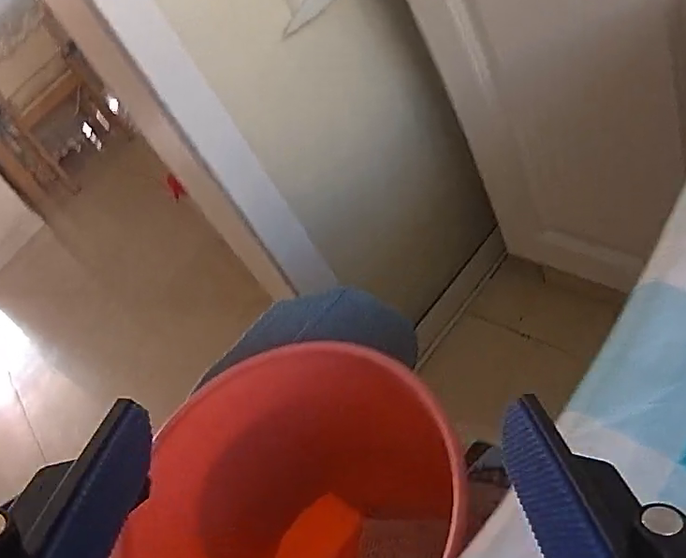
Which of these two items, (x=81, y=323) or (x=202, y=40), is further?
(x=81, y=323)

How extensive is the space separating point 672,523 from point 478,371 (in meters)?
0.839

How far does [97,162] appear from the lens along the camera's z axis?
2.456 meters

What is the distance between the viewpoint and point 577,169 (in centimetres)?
62.6

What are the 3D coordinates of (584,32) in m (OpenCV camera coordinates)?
(0.227, -0.228, 0.471)

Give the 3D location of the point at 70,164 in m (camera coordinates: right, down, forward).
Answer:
(-1.308, -0.544, 2.518)

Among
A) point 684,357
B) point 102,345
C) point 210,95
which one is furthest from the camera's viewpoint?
point 102,345

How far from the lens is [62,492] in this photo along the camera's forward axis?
3.24 inches

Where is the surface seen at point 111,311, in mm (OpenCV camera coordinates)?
(-650, 94, 1534)

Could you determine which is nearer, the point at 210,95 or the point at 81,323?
the point at 210,95

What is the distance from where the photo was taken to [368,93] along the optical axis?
0.724 metres

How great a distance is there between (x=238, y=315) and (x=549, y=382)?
69.8cm

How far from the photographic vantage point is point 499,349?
89.4 centimetres

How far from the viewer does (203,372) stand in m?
1.188

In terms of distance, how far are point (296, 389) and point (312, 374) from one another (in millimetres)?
22

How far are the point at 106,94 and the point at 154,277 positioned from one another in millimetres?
1380

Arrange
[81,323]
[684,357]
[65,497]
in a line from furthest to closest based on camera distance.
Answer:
[81,323]
[684,357]
[65,497]

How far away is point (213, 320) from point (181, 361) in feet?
0.397

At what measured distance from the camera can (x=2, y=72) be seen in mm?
1957

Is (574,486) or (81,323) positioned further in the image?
(81,323)

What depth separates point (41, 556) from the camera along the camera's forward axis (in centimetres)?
6.9

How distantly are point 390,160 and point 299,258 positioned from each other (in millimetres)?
203

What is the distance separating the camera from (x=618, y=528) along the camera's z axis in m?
0.074
